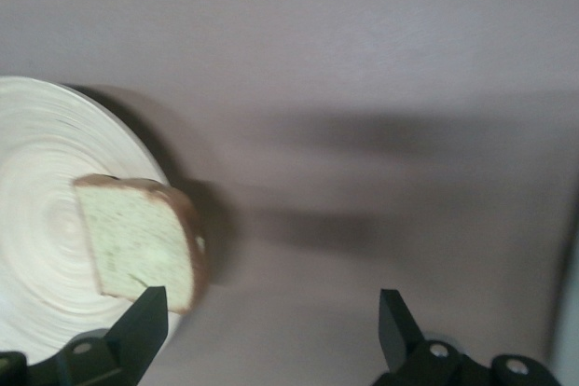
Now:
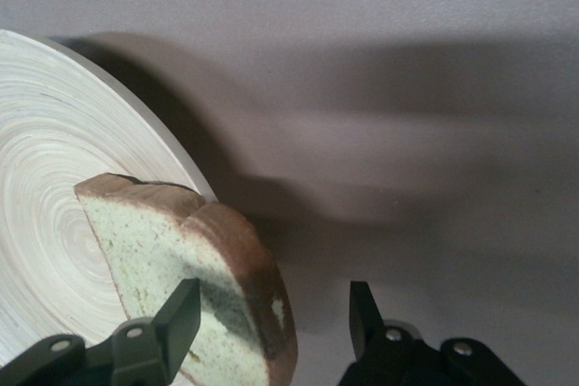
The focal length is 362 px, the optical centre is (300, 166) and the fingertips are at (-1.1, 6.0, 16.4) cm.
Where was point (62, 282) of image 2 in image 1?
[39, 258]
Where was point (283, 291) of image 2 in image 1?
[205, 234]
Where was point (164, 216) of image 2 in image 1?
[141, 192]
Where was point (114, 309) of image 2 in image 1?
[80, 276]
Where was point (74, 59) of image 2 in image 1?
[88, 100]
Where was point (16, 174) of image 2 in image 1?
[18, 175]
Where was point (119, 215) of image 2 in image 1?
[107, 196]
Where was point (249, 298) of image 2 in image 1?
[185, 234]
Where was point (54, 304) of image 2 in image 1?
[28, 276]
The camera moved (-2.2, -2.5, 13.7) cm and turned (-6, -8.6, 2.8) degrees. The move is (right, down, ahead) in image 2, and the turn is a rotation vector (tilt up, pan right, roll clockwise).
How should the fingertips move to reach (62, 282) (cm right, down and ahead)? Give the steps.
Same point in image 1: (39, 258)
Lens distortion: small
Corrected for the turn = (39, 258) rotated by (6, 8.6, -2.8) degrees = (122, 222)
Shift in x = 122 - 62 = 60 px
Pixels from centre = 122 - 300 = -178 px
Depth = (focal length * move right - pixels from centre * move ahead) / shift = (362 * (-2.2) - (-178) * 13.7) / 60 = (-796.4 - (-2438.6)) / 60 = 1642.2 / 60 = 27.4 cm
Right of the camera: about -18.3 cm
Down from the camera: about 8.9 cm
From the fingertips = (right, down, depth) - fingertips = (-18.3, 8.9, 27.4) - (-1.1, 6.0, 16.4) = (-17.2, 2.9, 11.0) cm
Between the fingers? no
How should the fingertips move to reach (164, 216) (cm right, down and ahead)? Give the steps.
Same point in image 1: (141, 192)
Lens distortion: small
Corrected for the turn = (141, 192) rotated by (6, 8.6, -2.8) degrees = (203, 160)
Shift in y = 160 - 216 = -56 px
Pixels from centre = 160 - 166 = -6 px
Depth = (focal length * move down - pixels from centre * move ahead) / shift = (362 * (-2.5) - (-6) * 13.7) / (-56) = (-905 - (-82.2)) / (-56) = -822.8 / (-56) = 14.7 cm
Right of the camera = (x - centre x) * depth / focal length = (164 - 300) * 14.7 / 362 = -5.5 cm
Down from the camera = (y - centre y) * depth / focal length = (216 - 166) * 14.7 / 362 = 2.0 cm
From the fingertips = (right, down, depth) - fingertips = (-5.5, 2.0, 14.7) - (-1.1, 6.0, 16.4) = (-4.4, -4.0, -1.7) cm
Between the fingers? no
